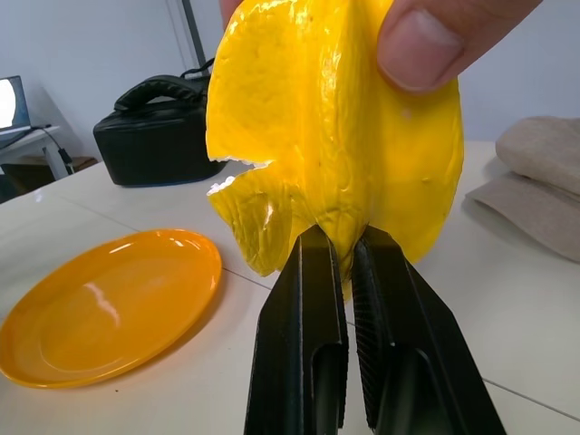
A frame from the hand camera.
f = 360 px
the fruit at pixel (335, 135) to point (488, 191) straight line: 0.33 m
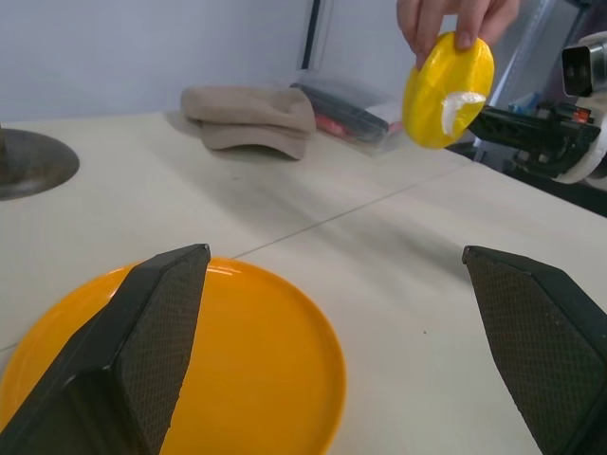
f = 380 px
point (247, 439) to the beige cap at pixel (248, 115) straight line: 0.45 m
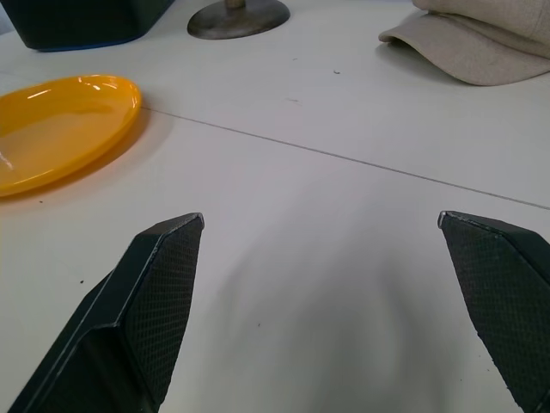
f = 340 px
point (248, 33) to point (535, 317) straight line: 0.49 m
